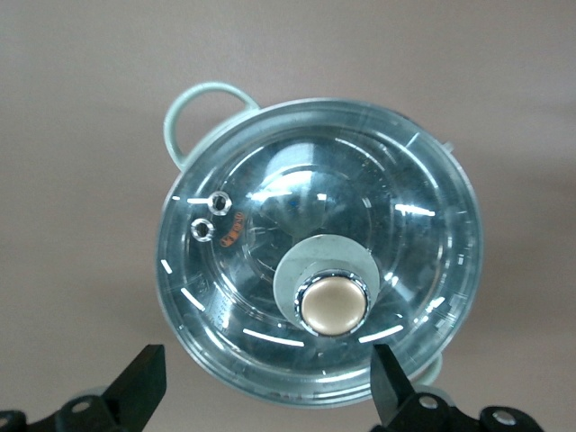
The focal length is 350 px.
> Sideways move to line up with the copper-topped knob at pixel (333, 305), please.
right by 3.5 centimetres
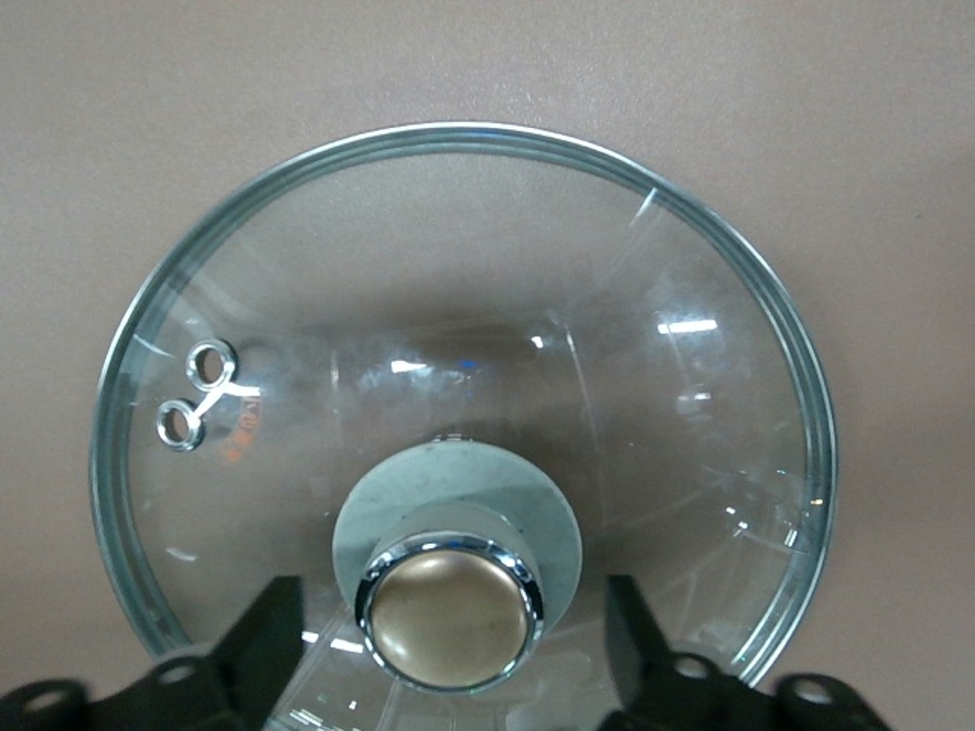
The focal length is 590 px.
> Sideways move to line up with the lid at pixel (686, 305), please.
right by 7.1 centimetres
